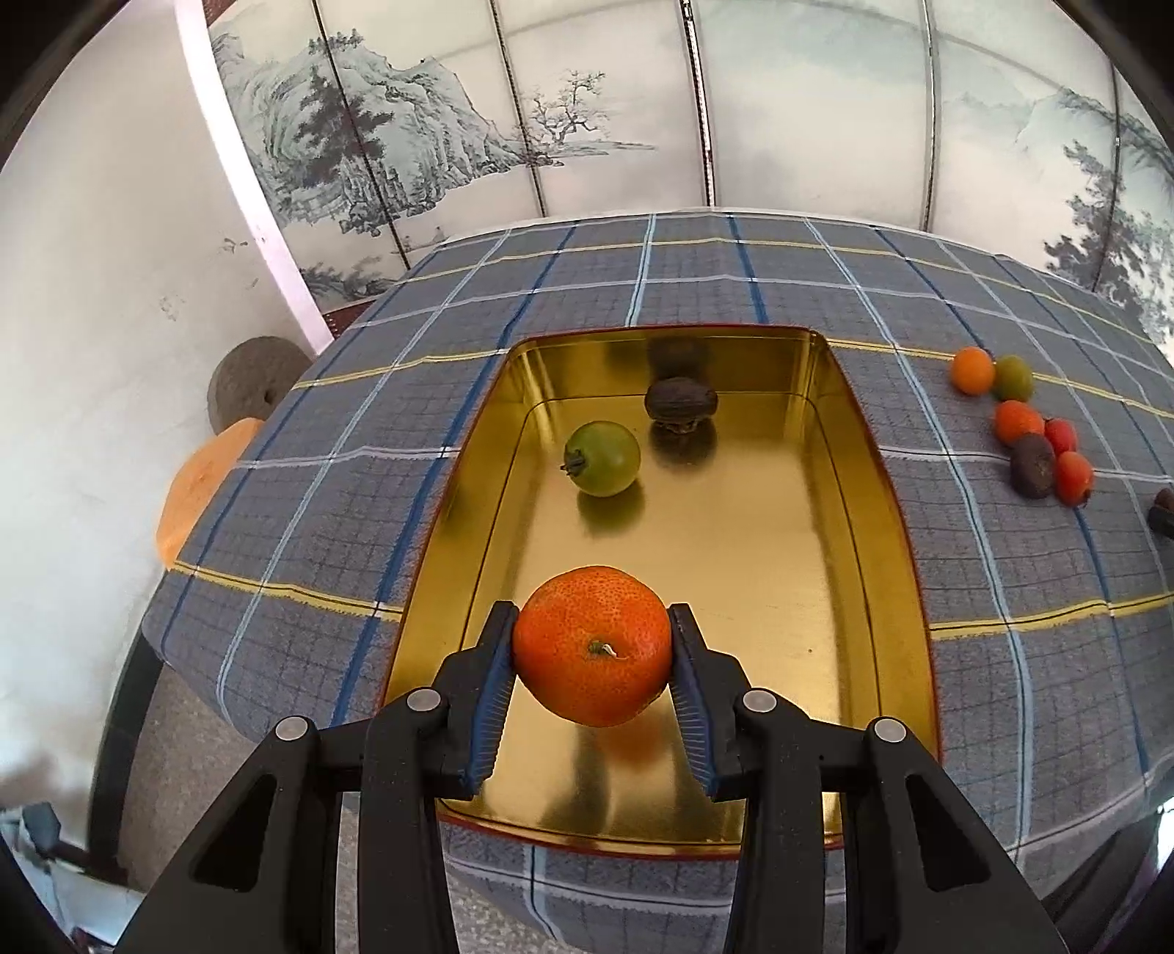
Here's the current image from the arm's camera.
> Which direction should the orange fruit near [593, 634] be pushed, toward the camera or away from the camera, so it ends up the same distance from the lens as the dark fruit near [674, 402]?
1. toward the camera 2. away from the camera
2
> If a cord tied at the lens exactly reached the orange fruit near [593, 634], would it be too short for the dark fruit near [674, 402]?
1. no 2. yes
2
